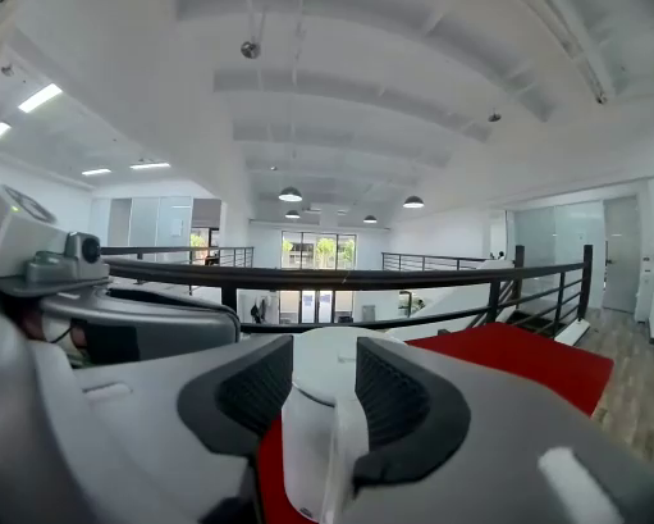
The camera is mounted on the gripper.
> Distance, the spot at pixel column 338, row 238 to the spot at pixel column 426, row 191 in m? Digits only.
3.48
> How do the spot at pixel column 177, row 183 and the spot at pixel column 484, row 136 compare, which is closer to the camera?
spot at pixel column 484, row 136
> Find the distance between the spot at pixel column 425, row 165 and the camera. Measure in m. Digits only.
4.30
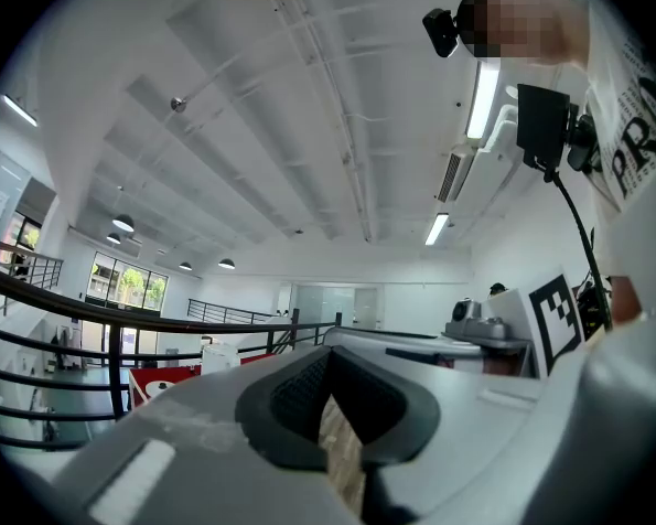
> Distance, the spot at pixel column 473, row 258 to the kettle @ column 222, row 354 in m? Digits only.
5.09
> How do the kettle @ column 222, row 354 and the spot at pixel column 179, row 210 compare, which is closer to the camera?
kettle @ column 222, row 354
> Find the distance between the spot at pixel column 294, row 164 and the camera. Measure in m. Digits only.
2.60
